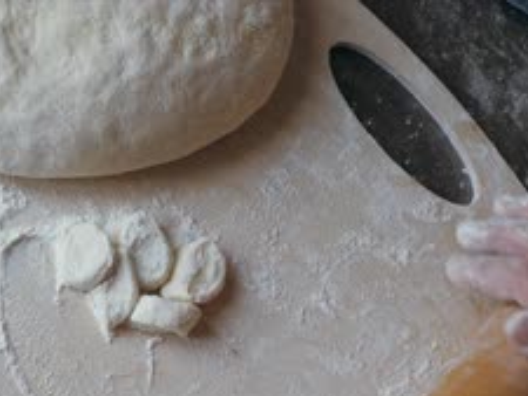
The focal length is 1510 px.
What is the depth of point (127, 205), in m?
0.763
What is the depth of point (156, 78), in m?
0.734
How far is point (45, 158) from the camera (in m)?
0.732
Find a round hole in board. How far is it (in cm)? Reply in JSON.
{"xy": [400, 125], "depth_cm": 81.9}
